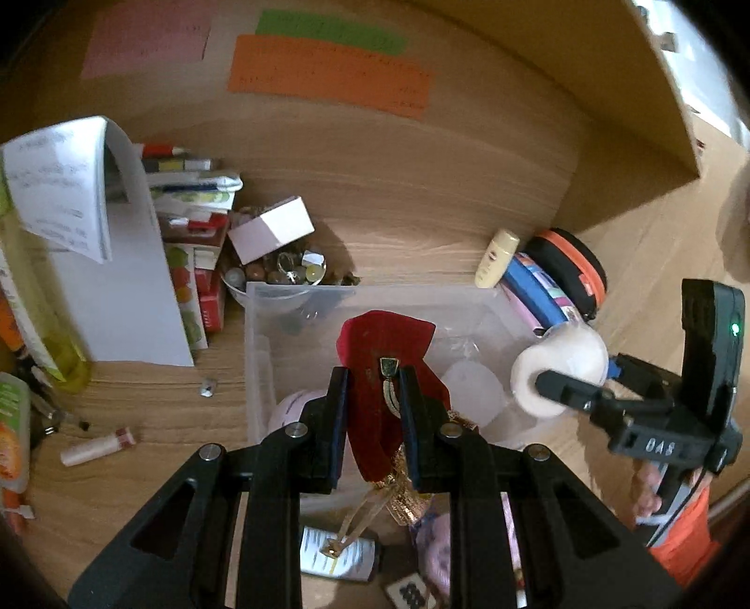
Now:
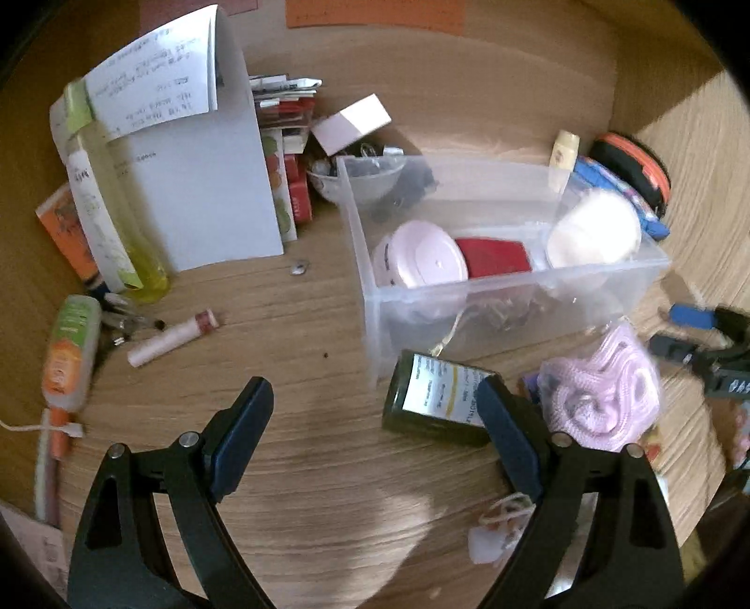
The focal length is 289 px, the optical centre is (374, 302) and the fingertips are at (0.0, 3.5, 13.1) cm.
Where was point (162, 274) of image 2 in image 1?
[81, 362]
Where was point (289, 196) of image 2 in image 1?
[200, 308]
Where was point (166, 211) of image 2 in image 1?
[82, 304]
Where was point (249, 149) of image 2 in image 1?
[153, 272]
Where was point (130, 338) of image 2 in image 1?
[59, 430]
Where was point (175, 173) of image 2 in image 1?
[87, 275]
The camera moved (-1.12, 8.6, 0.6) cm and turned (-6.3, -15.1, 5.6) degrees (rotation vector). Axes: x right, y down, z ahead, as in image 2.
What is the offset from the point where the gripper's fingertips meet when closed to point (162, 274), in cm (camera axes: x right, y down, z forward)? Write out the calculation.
Same point in image 1: (81, 362)
Lens distortion: too large to triangulate
Depth by eye ≈ 21.7 cm
Right of the camera ≈ -20.0 cm
Down from the camera ≈ -2.6 cm
From the fingertips = (right, down, depth) − fingertips = (-20.0, -2.6, 21.7) − (0.0, 3.5, 13.1) = (-20.0, -6.1, 8.6) cm
Between the fingers? no
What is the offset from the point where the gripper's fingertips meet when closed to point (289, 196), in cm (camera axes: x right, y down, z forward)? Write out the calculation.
Same point in image 1: (200, 308)
Lens distortion: too large to triangulate
Depth by eye ≈ 23.7 cm
Right of the camera ≈ -7.5 cm
Down from the camera ≈ -9.5 cm
From the fingertips = (right, down, depth) − fingertips = (-7.5, -9.5, 23.7) − (0.0, 3.5, 13.1) = (-7.5, -13.0, 10.6) cm
Between the fingers? no
